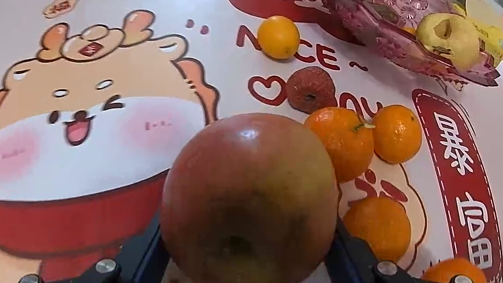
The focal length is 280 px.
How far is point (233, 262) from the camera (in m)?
0.078
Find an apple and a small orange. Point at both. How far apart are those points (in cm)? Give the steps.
Apple: at (250, 199), depth ≈ 7.3 cm
Small orange: at (346, 136), depth ≈ 13.9 cm
Gap across the image ≈ 5.6 cm
Depth gap = 13.9 − 7.3 = 6.6 cm
Total distance = √(gap across the image² + depth gap²) = √(5.6² + 6.6²) = 8.7 cm
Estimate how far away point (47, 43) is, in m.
0.175
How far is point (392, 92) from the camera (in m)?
0.230
